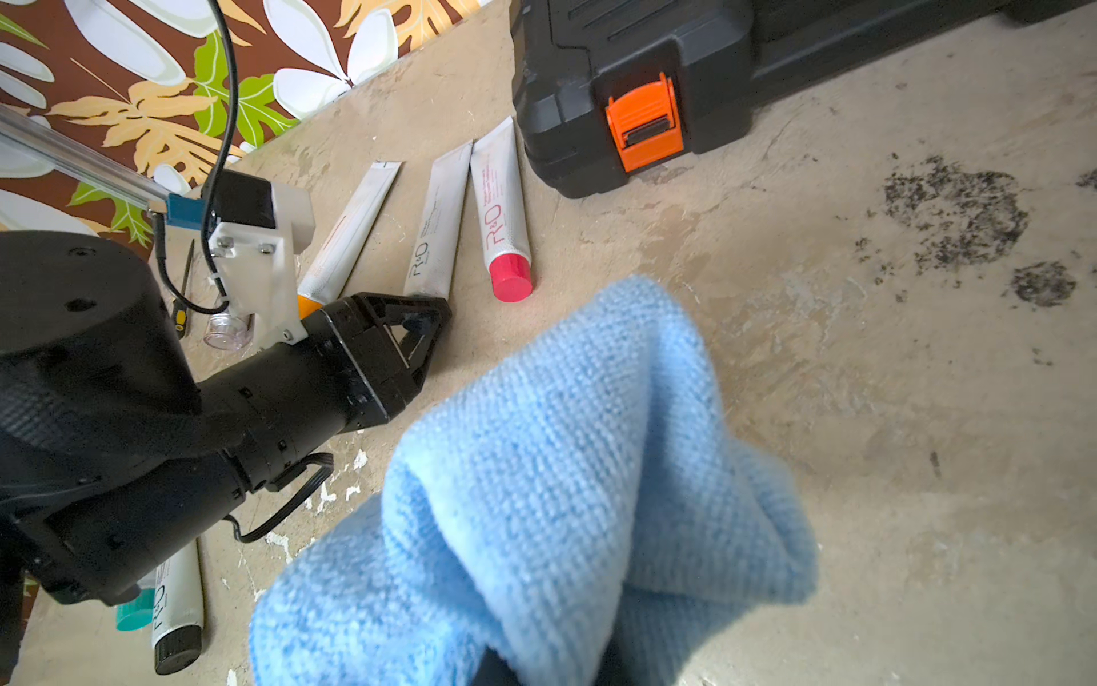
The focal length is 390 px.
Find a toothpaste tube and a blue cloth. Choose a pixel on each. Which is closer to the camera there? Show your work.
Toothpaste tube: at (504, 241), depth: about 26.2 cm
Blue cloth: at (573, 515), depth: about 6.4 cm
Comparison: 6.4 < 26.2
Closer: blue cloth
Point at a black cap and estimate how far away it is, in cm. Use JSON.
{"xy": [177, 649], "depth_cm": 30.9}
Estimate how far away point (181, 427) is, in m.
0.138
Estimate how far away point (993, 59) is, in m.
0.192
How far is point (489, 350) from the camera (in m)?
0.282
